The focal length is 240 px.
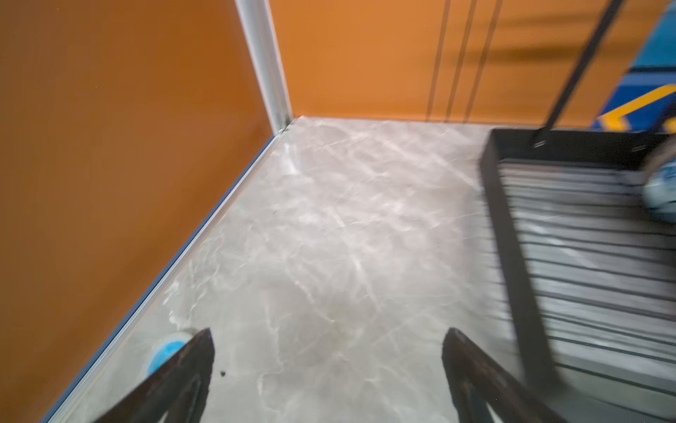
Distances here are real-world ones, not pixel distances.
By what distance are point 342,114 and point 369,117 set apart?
0.06 metres

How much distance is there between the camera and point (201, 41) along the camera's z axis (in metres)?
0.35

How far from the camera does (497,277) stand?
24.8 centimetres

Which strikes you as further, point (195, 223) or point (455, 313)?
point (195, 223)

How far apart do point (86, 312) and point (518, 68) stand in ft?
2.25

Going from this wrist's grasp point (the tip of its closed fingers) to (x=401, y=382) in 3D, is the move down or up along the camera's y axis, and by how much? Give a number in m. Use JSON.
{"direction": "down", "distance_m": 0.088}

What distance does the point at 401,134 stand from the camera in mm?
458

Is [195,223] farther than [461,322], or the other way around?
[195,223]

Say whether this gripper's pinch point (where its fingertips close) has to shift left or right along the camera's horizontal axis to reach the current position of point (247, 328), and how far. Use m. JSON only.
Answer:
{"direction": "left", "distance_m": 0.084}

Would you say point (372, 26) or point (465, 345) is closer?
point (465, 345)

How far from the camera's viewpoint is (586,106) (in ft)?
1.35

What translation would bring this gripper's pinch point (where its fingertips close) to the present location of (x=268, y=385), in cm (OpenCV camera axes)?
(-5.3, 9.7, 11.6)

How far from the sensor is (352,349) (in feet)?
0.72

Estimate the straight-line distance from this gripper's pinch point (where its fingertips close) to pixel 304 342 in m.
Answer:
0.15

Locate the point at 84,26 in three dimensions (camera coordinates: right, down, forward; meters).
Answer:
(-0.232, -0.160, 0.224)

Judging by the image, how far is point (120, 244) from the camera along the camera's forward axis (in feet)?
0.90

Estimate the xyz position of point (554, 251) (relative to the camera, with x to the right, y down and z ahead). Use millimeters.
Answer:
(248, 46, 260)

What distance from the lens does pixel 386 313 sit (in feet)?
0.78

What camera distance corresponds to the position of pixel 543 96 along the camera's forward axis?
41.9 centimetres

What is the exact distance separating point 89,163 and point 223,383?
0.24 meters

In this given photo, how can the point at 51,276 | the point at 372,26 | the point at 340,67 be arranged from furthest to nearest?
the point at 340,67
the point at 372,26
the point at 51,276

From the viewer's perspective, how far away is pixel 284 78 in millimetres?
541

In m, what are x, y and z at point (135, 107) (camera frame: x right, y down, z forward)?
(-0.224, -0.108, 0.273)

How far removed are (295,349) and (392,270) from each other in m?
0.13

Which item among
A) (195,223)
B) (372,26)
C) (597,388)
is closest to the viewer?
(597,388)

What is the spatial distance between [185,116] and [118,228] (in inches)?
6.45

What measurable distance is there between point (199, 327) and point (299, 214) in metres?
0.17
